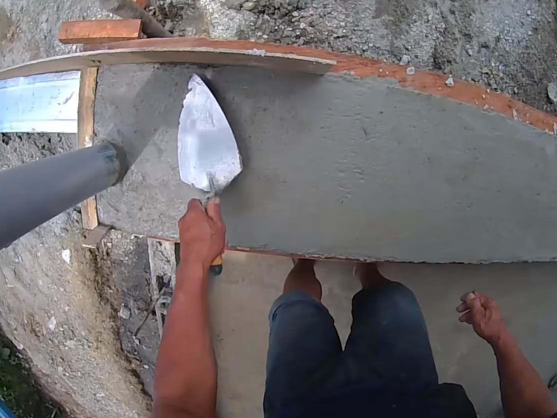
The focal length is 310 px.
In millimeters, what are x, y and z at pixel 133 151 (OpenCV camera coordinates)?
(-295, -112, 567)

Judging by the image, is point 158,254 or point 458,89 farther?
point 158,254

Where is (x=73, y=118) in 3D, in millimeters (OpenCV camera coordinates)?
(-509, -210, 609)

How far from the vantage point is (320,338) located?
0.566 m

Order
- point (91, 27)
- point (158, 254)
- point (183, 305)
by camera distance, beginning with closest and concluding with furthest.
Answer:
point (183, 305) → point (91, 27) → point (158, 254)

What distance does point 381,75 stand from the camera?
1.826 feet

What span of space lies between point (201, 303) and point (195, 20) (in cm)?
76.3

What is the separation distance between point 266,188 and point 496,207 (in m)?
0.534

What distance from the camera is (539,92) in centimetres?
77.1

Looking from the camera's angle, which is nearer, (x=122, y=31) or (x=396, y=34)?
(x=122, y=31)

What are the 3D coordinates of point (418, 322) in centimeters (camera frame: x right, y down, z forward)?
(30.7, 26.1, 61.0)

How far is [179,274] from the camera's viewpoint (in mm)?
412

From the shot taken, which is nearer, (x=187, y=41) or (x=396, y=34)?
(x=187, y=41)

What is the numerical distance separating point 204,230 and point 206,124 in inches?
7.69

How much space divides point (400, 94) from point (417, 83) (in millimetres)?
80

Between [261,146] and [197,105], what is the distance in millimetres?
142

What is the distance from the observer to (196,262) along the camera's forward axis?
1.362ft

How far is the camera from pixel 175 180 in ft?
1.924

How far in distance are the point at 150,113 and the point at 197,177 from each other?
16.3 cm

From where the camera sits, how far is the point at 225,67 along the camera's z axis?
0.516 meters

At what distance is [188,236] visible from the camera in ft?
1.414

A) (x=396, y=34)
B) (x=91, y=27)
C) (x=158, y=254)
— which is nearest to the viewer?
(x=91, y=27)

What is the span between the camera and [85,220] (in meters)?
0.601
